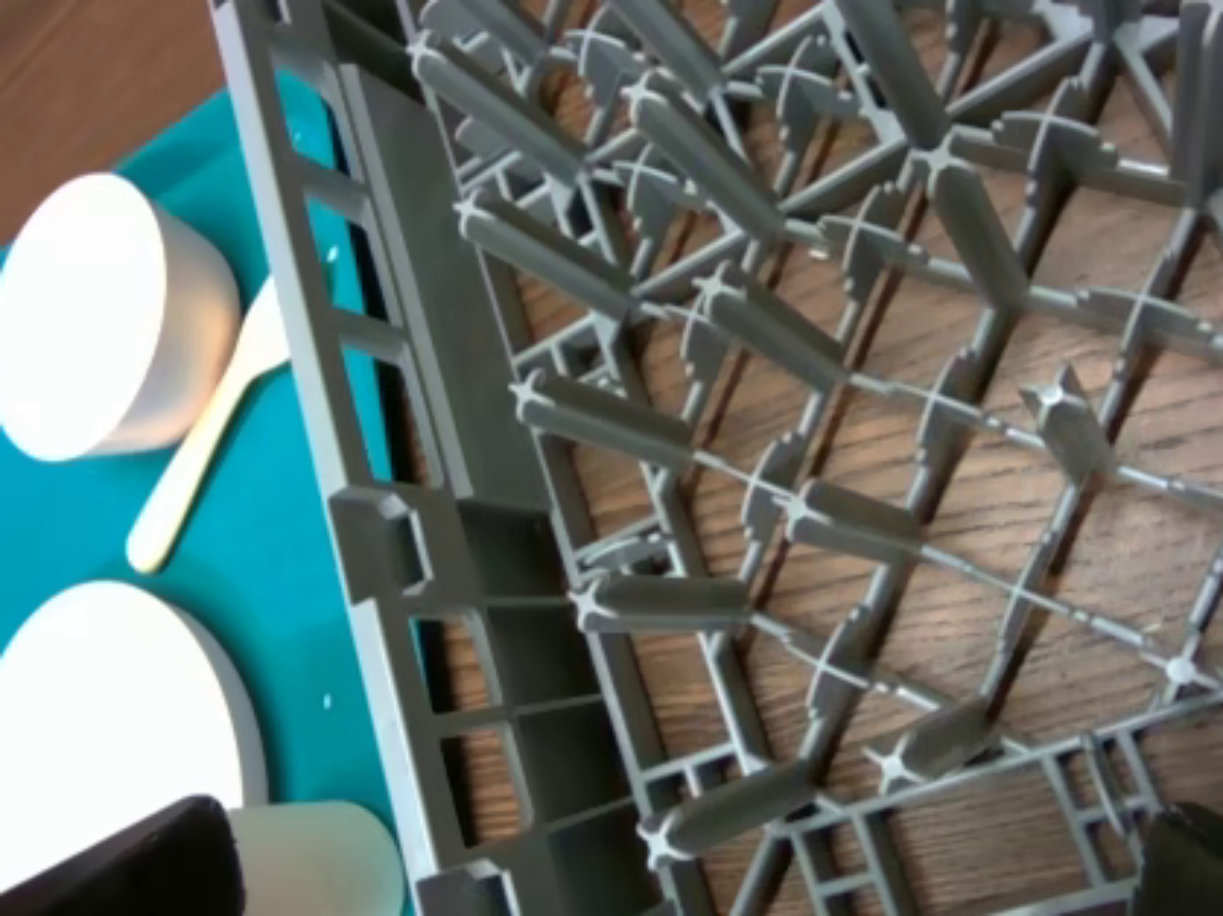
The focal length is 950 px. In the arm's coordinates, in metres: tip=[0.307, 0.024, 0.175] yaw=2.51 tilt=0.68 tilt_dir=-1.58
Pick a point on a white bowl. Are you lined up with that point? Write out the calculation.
White bowl: pixel (115, 313)
Going straight down, the gripper lands at: (896, 737)
Offset right in the image ≈ -0.321 m
Offset up in the image ≈ 0.138 m
Image right, in the arm's axes = (cos(yaw), sin(yaw)) = (cos(2.51), sin(2.51)) = (-0.807, 0.590)
Image up, in the arm's axes = (-sin(yaw), cos(yaw)) = (-0.590, -0.807)
Move = offset right × image right + offset up × image up = -0.321 × (-0.807, 0.590) + 0.138 × (-0.590, -0.807) = (0.178, -0.301) m
New position = tip + move = (0.307, 0.024) + (0.178, -0.301) = (0.485, -0.277) m
Distance to move = √(0.178² + (-0.301)²) = 0.350 m
Lined up (within 0.02 m)? 0.350 ≥ 0.02, so no
